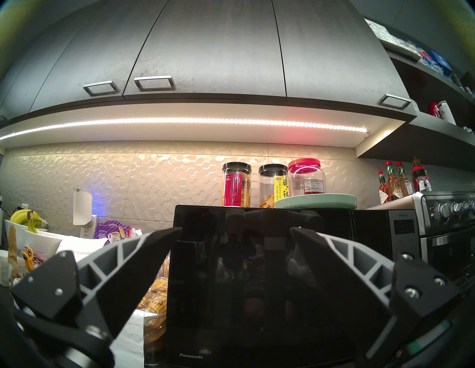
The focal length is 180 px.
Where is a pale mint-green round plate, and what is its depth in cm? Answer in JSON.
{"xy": [325, 200], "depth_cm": 31.8}
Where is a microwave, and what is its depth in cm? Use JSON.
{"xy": [241, 308], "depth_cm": 28.1}
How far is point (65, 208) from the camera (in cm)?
72.7
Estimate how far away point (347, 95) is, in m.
0.472
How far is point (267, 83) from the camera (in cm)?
47.7
